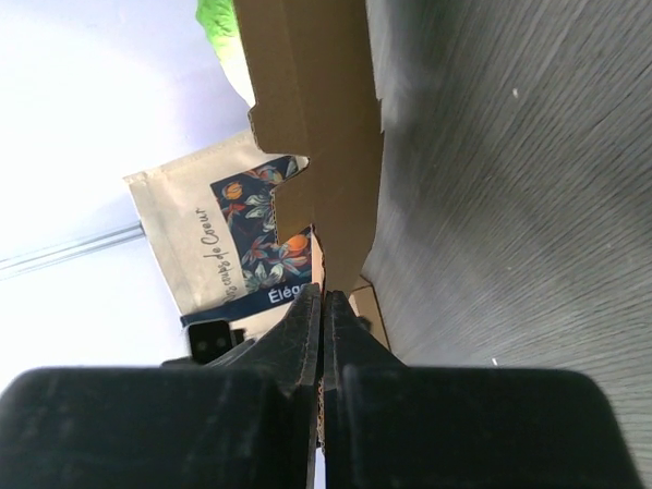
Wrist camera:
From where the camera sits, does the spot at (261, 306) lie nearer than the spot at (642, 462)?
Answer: no
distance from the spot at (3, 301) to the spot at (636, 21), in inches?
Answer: approx. 44.2 inches
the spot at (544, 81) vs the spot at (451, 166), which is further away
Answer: the spot at (451, 166)
